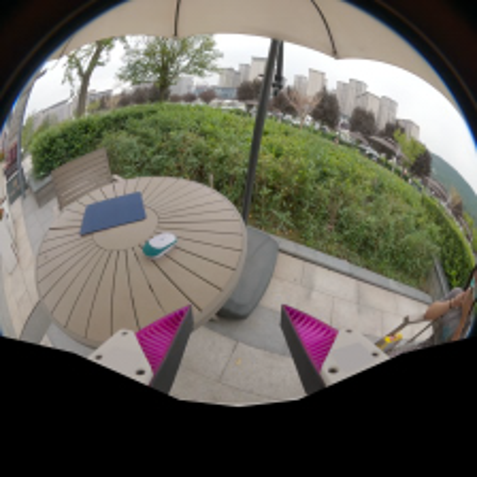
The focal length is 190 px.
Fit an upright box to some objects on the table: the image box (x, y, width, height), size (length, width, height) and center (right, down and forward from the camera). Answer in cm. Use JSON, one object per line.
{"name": "teal and white mouse", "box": [143, 232, 34, 28], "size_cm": [8.5, 5.1, 3.2], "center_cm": [-19.8, 2.1, 44.5]}

